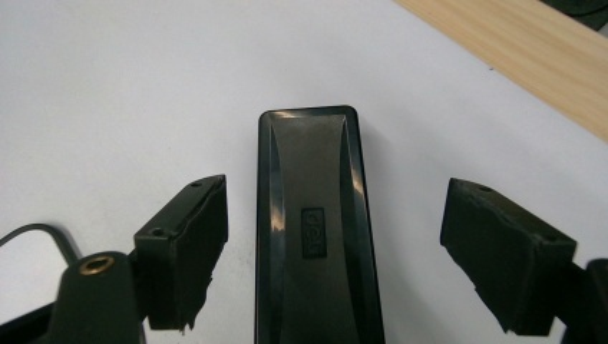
- Answer this for the image: the black eraser @ (316, 215) closer to the camera than pixel (73, 141)? Return a boolean.
= true
- closest to cam between pixel (362, 76) and pixel (376, 274)?
= pixel (376, 274)
- Report the depth value at pixel (280, 36). In inches, please.
= 8.4
- What distance is pixel (344, 248) from the camera at in inches?
= 5.0
- Can you tell how far pixel (221, 27) is from the camera in inches?
= 8.7
- Pixel (16, 128) is how far from the camera in inches?
= 7.9
